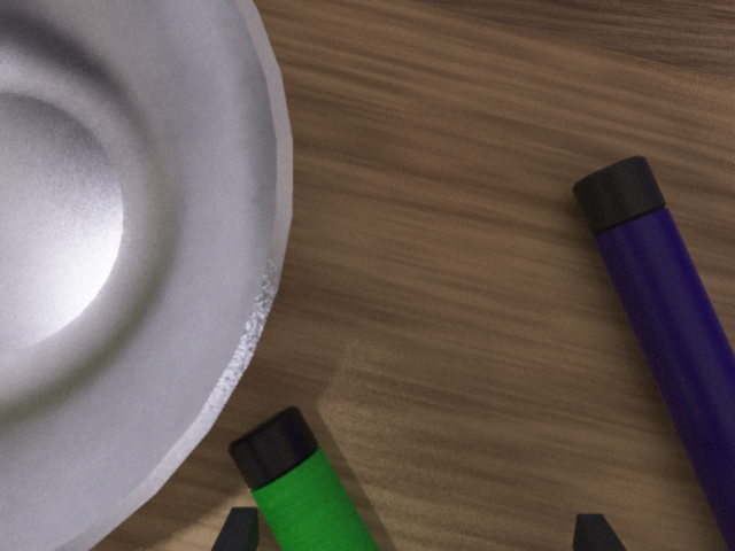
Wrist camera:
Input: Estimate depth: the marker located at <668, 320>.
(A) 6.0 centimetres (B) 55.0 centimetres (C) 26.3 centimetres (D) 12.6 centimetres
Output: (D)
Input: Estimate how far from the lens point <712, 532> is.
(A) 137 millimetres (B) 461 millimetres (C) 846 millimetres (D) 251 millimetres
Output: (A)
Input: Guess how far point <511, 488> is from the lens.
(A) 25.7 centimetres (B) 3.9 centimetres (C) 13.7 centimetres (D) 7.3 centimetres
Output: (C)
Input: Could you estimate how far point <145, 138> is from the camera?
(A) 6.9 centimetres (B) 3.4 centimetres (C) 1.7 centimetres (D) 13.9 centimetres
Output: (D)
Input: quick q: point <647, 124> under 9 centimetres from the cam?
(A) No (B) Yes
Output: (A)
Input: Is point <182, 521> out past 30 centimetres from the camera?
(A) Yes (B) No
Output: (B)
